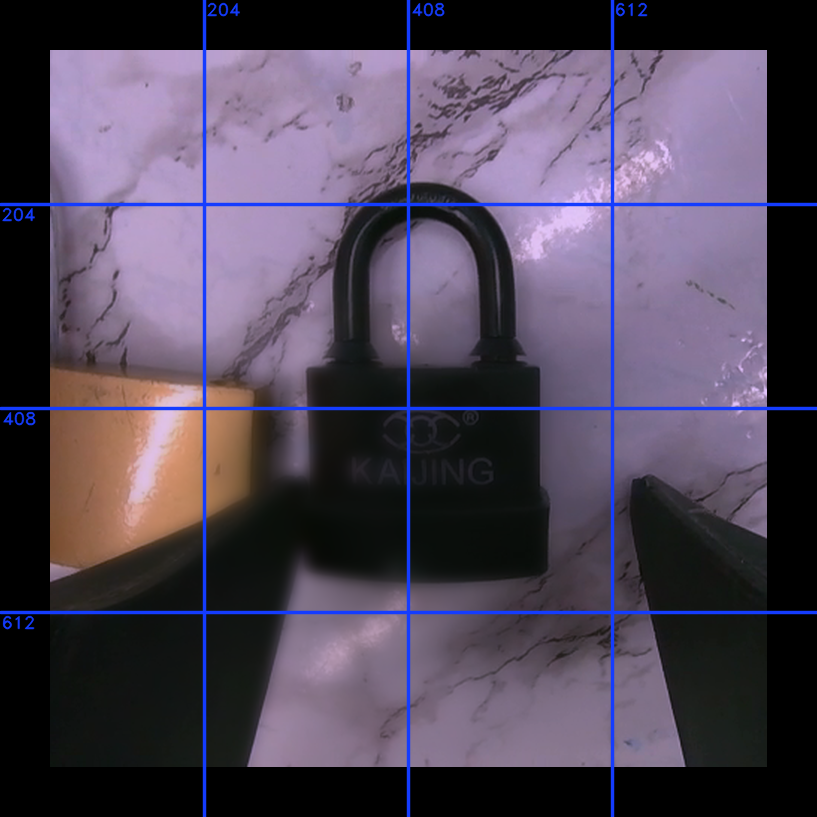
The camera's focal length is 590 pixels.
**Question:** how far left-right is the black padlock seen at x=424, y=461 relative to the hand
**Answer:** Laterally, the black padlock seen at x=424, y=461 lies away from the gripper tips by 0.9 cm to the left.

